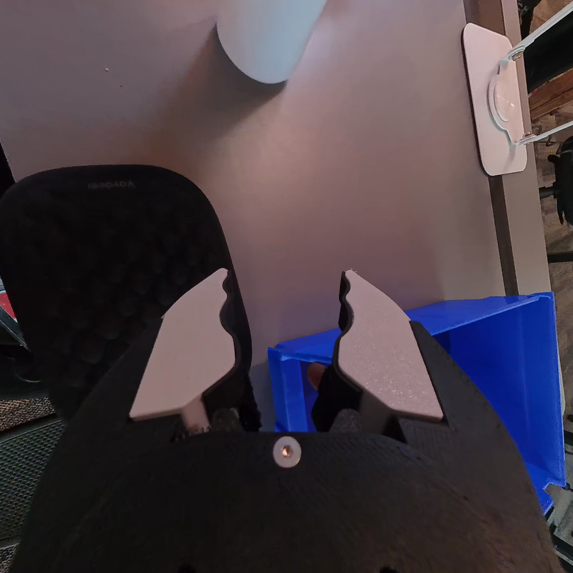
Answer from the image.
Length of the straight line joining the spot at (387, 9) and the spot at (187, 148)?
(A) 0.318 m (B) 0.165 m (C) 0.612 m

A

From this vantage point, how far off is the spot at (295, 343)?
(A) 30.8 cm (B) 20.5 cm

B

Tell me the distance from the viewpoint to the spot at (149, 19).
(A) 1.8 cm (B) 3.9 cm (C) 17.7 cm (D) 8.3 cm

C

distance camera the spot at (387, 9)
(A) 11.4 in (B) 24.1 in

A

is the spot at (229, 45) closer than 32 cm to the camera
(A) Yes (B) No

A

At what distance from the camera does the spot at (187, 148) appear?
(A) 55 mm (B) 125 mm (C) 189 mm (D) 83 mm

C

